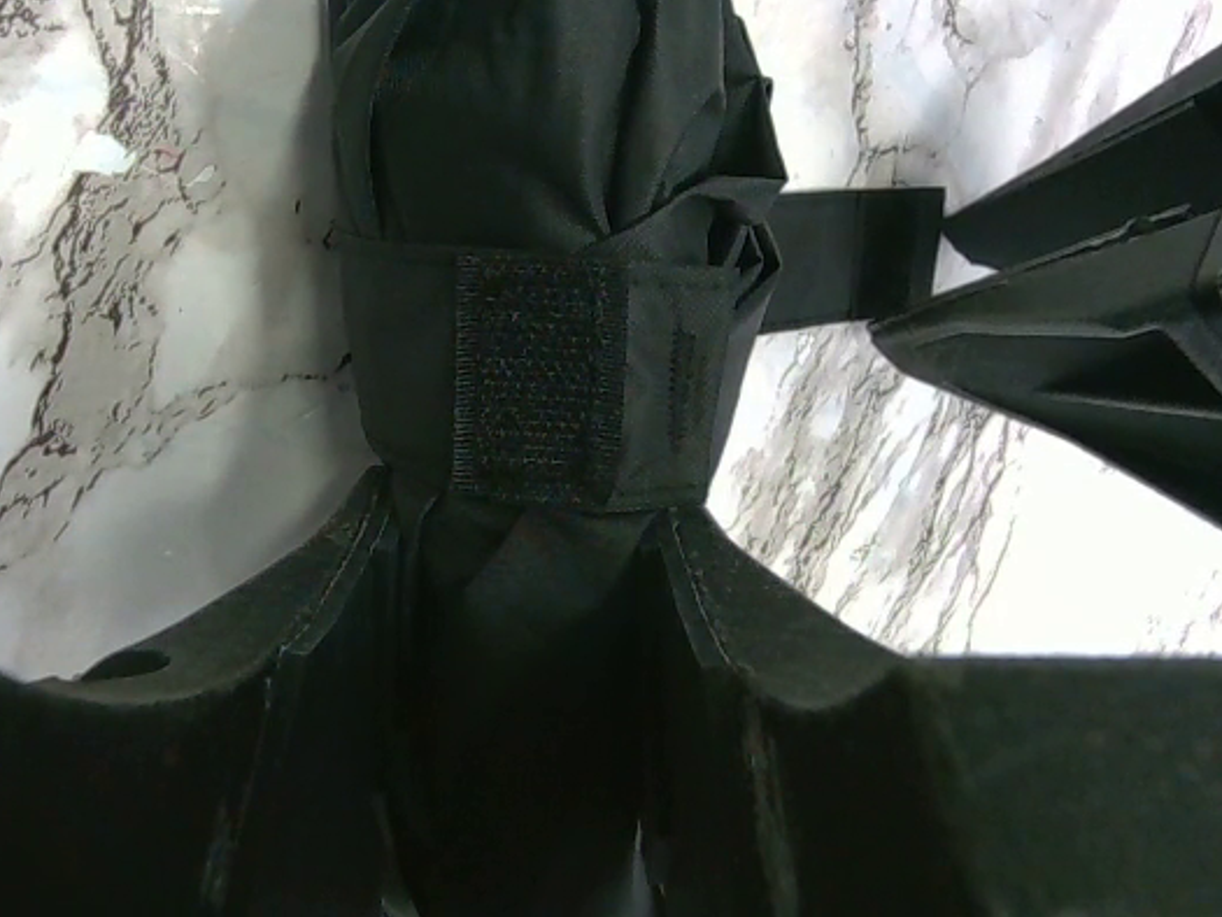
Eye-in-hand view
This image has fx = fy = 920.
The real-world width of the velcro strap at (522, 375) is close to 0.030 m.
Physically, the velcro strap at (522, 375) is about 0.049 m in length.
